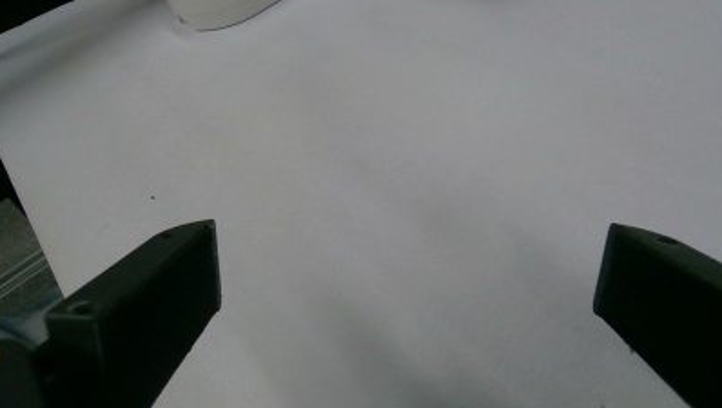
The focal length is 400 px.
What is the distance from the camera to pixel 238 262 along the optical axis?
7.45 inches

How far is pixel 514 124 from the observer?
202 millimetres

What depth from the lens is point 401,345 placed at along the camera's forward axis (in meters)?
0.149

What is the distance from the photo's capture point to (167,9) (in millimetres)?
387

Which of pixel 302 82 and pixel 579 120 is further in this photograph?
pixel 302 82

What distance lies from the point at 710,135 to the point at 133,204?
0.969 ft

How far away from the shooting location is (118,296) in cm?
6.4

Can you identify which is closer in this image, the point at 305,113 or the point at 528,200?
the point at 528,200

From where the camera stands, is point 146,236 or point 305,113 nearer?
point 146,236

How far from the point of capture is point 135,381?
2.60 inches

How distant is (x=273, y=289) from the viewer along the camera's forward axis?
177 mm

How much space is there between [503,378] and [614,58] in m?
0.184

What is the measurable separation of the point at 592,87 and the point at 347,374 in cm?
18.7

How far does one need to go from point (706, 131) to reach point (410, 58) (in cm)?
15.9

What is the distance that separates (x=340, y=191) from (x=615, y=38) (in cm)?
18.1

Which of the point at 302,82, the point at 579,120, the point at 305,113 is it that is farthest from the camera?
the point at 302,82

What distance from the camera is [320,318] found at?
0.164 m

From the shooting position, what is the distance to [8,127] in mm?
315

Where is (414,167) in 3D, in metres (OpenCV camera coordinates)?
(0.027, -0.018, 0.200)

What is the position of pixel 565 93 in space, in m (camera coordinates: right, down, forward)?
(0.108, -0.059, 0.207)

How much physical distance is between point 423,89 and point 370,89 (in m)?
0.033

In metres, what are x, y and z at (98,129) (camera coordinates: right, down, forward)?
(-0.189, -0.054, 0.285)

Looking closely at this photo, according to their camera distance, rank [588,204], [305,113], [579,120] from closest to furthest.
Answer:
[588,204] < [579,120] < [305,113]
